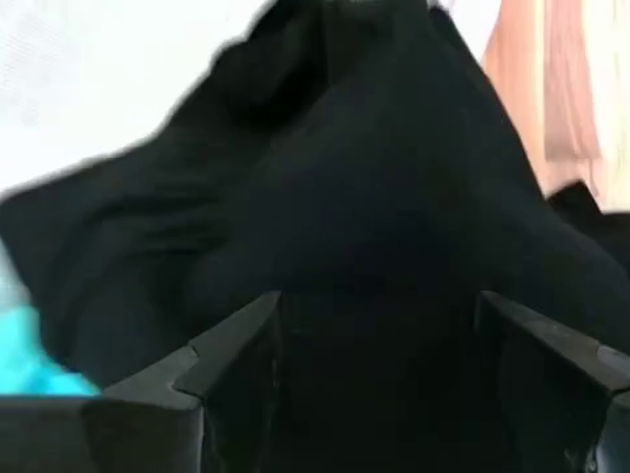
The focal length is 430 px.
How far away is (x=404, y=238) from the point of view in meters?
0.133

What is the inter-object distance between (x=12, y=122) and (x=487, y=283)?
320 mm

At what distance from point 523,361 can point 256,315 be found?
0.054 meters

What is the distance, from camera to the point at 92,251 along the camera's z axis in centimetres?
16.7

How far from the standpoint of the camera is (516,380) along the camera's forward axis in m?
0.083

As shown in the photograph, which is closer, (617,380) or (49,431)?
(49,431)

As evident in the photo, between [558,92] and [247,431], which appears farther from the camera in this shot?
[558,92]

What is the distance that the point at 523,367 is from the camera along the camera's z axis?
0.080 metres

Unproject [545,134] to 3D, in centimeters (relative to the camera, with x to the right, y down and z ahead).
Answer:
(18.2, -8.1, 32.3)

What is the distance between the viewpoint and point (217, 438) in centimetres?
6.7

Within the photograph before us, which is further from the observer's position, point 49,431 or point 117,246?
point 117,246

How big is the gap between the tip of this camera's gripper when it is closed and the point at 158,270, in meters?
0.092

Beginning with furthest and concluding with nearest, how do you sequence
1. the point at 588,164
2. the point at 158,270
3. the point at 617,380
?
1. the point at 588,164
2. the point at 158,270
3. the point at 617,380

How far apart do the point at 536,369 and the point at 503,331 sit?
1.3cm

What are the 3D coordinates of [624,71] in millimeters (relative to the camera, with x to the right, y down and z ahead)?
(238, -127, 310)

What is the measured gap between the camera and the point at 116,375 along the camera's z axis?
0.495ft

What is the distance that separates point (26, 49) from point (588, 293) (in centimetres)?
37.2

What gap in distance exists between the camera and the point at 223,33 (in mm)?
405

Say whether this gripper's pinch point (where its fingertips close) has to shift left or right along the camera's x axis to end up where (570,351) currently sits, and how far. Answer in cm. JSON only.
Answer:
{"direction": "right", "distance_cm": 2.6}

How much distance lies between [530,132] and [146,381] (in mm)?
346

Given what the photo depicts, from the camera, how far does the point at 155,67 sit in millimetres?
396

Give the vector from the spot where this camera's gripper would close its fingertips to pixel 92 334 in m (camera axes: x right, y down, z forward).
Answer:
(-0.098, 0.016, 0.049)

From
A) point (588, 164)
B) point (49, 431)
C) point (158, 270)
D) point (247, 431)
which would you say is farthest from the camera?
point (588, 164)

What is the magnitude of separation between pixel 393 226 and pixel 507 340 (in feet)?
0.185

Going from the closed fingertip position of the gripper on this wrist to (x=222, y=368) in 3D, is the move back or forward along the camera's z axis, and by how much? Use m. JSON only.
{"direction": "back", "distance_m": 0.040}

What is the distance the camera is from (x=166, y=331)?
149 millimetres

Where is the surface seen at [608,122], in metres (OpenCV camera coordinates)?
(0.225, -0.087, 0.309)
